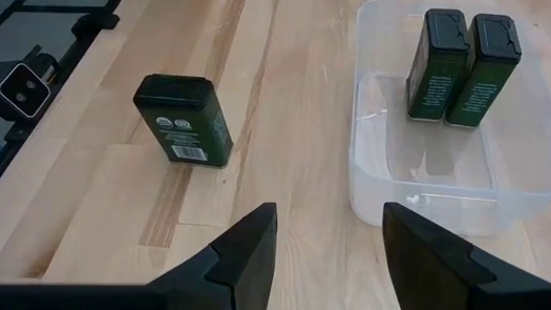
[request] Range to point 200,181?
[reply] The range from the camera to point 200,181 is 30.9 centimeters.
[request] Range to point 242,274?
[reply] The range from the camera to point 242,274 is 6.4 centimeters.
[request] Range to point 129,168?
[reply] The range from the camera to point 129,168 is 32.5 centimeters.
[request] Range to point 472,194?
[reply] The range from the camera to point 472,194 is 20.2 centimeters.
